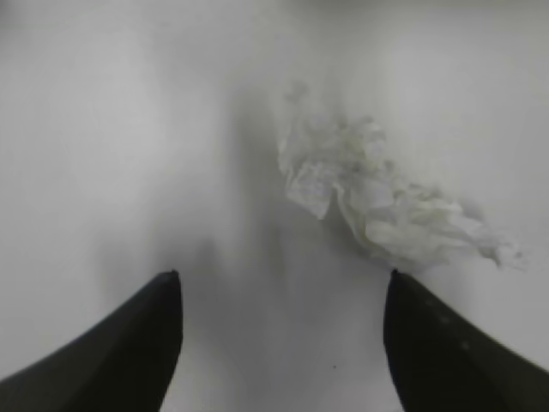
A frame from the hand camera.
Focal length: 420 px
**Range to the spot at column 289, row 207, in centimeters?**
17 cm

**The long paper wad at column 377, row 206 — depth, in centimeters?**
17 cm

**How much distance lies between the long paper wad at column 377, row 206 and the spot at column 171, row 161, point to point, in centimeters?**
8 cm

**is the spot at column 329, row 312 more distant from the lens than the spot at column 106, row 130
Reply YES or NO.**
YES

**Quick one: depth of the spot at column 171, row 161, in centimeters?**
16 cm

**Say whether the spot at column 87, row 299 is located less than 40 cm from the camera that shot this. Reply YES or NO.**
YES

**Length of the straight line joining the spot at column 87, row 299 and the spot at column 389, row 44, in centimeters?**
15 cm

